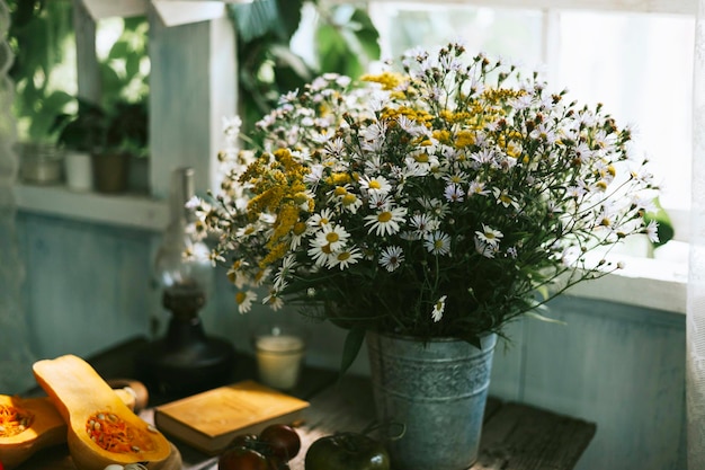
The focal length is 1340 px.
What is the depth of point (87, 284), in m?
2.298
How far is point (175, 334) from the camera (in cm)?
190.5
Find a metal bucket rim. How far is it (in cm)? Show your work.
Location: (436, 338)
Endpoints: (367, 331), (496, 340)
Size in the image = √((496 − 367)² + (340 − 331)²) = 129 px
Real size ≈ 16.0 cm
Depth = focal length × real size / size in the image = 1340 × 16.0 / 129 = 166.2 cm
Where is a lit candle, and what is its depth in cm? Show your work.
Location: (279, 360)
Endpoints: (278, 335), (282, 389)
Size in the image = √((282 − 278)² + (389 − 335)²) = 54 px
Real size ≈ 7.7 cm
Depth = focal length × real size / size in the image = 1340 × 7.7 / 54 = 191.1 cm
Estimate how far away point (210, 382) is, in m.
1.895
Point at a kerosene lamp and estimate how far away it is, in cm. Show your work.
Location: (184, 306)
Endpoints: (179, 168), (186, 393)
Size in the image = √((186 − 179)² + (393 − 168)²) = 225 px
Real size ≈ 32.1 cm
Depth = focal length × real size / size in the image = 1340 × 32.1 / 225 = 191.2 cm
